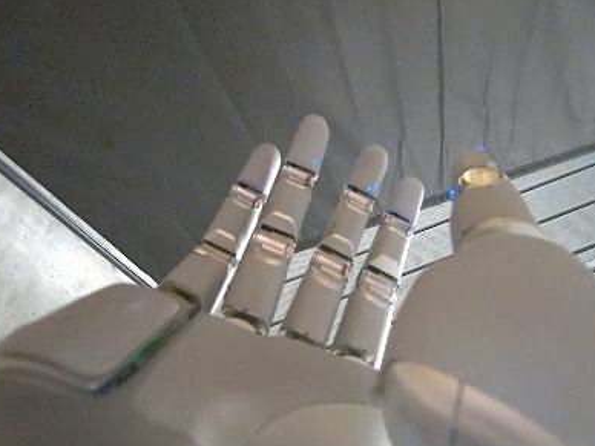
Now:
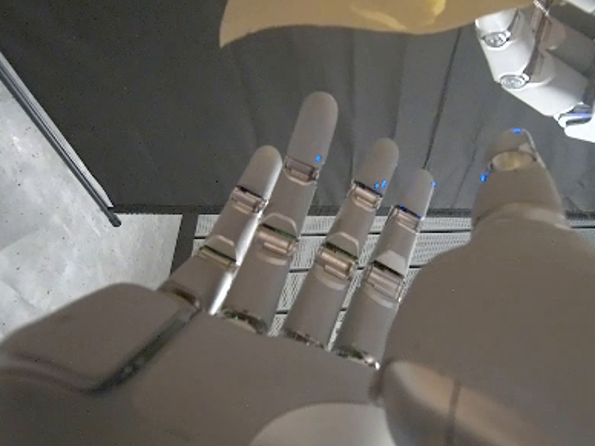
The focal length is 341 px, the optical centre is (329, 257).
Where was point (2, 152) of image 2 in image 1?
[61, 275]
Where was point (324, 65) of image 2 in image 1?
[321, 89]
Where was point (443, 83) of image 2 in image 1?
[439, 61]
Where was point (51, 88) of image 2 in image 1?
[90, 202]
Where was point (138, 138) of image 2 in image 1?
[173, 220]
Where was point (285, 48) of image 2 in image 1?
[283, 87]
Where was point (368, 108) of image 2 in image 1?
[373, 112]
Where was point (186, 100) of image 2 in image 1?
[206, 169]
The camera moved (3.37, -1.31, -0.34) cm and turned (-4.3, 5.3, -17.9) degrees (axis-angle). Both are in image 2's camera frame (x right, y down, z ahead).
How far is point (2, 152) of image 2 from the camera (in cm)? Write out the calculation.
In image 1: (61, 275)
Lens distortion: small, but non-square pixels can throw off triangulation
Estimated depth ≈ 68.1 cm
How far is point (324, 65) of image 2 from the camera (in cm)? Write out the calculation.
In image 1: (321, 89)
Lens distortion: small, but non-square pixels can throw off triangulation
Estimated depth ≈ 58.5 cm
